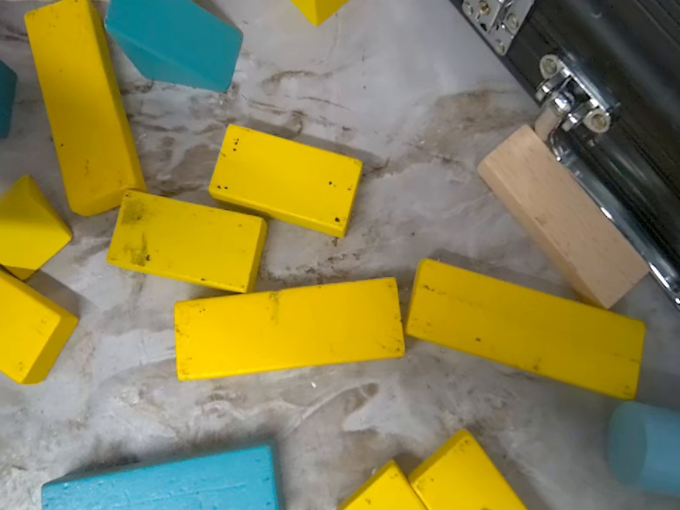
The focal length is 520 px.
The short yellow block near (x=556, y=337) length? (Unit: mm)
Answer:
91mm
What's the minimum gripper opening that fits around the short yellow block near (x=556, y=337)? (Unit: mm)
Answer:
29mm
Determine the length of the yellow bar near (x=328, y=324). (Unit: mm)
Answer:
90mm
What's the depth to the yellow bar near (x=328, y=324)? (Unit: mm)
Answer:
208mm
How far would I have to move to get from the yellow bar near (x=328, y=324) to the short yellow block near (x=556, y=337) in a straight line? (Unit: mm)
Answer:
90mm
What's the range from the camera to the short yellow block near (x=556, y=337)? (Unit: mm)
Answer:
205mm
